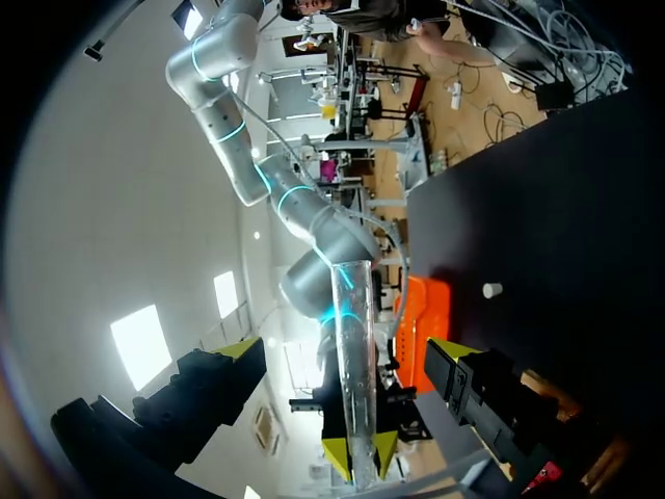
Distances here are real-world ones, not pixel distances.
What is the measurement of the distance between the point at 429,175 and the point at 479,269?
69.98 inches

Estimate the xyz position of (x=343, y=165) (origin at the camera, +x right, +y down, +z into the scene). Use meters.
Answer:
(-0.002, -2.033, 4.446)

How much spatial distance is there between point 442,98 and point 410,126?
56.5 centimetres

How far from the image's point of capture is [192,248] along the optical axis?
2188mm

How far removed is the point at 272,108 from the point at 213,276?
4.91 metres

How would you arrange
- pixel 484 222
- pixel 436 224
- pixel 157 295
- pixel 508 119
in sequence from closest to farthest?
pixel 484 222, pixel 436 224, pixel 508 119, pixel 157 295

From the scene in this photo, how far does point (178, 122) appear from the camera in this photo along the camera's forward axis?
5.234 ft

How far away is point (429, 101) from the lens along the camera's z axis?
62.59 inches

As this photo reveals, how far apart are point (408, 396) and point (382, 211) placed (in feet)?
12.25

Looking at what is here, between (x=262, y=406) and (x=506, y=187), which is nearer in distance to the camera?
(x=506, y=187)

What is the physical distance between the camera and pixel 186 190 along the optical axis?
6.624ft

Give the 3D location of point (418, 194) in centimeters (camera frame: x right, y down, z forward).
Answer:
(20.8, -18.3, 57.3)

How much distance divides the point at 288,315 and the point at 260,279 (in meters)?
1.45

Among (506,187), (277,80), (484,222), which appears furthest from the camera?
(277,80)

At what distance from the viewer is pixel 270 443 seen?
3.06 metres

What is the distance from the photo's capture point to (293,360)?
210.81 inches

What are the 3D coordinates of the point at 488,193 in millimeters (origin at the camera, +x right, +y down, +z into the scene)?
(227, -104, 280)

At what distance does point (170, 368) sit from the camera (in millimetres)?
1443

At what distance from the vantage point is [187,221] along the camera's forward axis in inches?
81.70

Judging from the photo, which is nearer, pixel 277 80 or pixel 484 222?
pixel 484 222

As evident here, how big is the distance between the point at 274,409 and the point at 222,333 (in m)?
2.44

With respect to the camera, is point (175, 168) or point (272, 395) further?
point (272, 395)

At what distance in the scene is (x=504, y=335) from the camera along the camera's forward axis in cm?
25.3
